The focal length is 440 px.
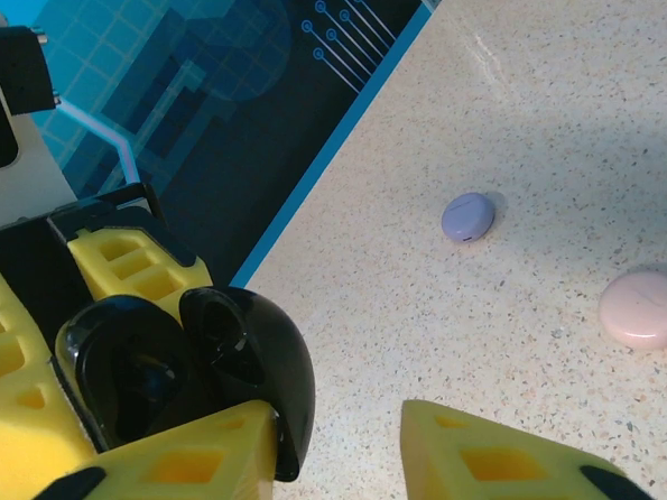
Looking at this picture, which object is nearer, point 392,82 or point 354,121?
point 392,82

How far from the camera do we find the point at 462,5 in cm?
63.4

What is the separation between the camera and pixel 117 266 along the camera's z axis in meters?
0.120

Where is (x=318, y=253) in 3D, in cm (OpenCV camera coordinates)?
(-1.9, 0.5, 58.4)

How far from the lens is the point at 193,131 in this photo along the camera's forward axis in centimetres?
66.4

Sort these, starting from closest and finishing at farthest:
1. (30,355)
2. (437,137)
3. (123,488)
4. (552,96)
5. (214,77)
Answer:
(123,488) → (30,355) → (552,96) → (437,137) → (214,77)

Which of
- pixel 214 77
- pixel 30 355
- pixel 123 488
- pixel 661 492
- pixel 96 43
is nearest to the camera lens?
pixel 123 488

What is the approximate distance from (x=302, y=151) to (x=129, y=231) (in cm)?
63.8

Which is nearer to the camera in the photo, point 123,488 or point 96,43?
point 123,488

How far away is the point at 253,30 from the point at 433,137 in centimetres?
33.3

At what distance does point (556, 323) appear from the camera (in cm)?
31.0

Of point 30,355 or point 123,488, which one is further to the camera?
point 30,355

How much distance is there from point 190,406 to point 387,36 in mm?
782

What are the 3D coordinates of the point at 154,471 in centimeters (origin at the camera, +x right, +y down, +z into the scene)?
(-2.7, 3.4, 6.6)

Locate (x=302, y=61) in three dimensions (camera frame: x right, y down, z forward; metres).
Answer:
(-0.050, -0.300, 0.701)

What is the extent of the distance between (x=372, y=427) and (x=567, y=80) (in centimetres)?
37.1

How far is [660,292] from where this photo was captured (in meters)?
0.255

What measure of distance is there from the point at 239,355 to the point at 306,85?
695 millimetres

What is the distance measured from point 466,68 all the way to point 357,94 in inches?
9.84

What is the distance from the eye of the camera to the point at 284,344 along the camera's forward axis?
85mm

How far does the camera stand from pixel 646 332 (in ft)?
0.826

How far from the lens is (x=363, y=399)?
403 mm

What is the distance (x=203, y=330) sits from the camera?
88mm
